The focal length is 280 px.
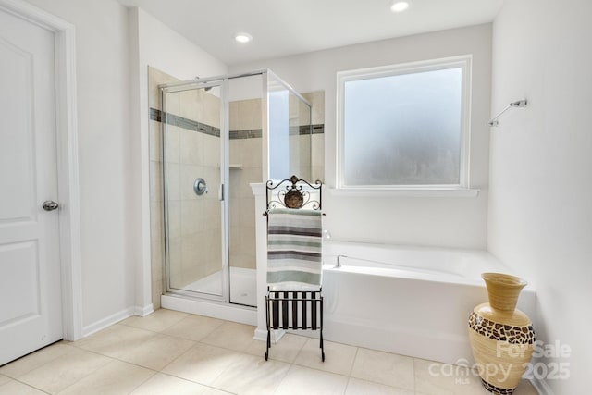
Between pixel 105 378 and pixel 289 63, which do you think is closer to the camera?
pixel 105 378

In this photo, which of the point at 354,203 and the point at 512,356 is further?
the point at 354,203

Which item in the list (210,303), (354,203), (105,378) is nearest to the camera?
(105,378)

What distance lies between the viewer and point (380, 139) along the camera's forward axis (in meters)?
2.88

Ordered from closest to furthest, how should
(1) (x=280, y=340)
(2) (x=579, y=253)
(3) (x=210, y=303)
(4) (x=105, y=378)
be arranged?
(2) (x=579, y=253), (4) (x=105, y=378), (1) (x=280, y=340), (3) (x=210, y=303)

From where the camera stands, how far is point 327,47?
2889 millimetres

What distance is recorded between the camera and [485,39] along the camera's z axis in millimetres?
2461

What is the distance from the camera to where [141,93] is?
232cm

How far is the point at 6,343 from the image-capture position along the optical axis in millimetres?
1666

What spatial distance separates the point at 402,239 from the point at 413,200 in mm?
389

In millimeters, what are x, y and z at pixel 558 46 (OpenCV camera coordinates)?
(1315, -756, 1420)

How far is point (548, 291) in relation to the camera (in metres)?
1.46

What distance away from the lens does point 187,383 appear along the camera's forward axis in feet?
5.04

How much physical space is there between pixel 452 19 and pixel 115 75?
9.18ft

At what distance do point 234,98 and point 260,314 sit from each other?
68.1 inches

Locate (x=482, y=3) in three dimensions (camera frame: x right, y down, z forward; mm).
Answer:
(1431, -1492, 2174)

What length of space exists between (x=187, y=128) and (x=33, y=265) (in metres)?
1.48

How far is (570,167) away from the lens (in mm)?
1305

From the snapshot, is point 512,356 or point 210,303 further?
point 210,303

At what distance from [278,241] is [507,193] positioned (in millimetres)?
1699

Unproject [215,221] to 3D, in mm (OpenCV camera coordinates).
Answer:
(-712, 212, 2490)

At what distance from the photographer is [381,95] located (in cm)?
286

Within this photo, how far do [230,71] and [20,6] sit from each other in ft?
6.46
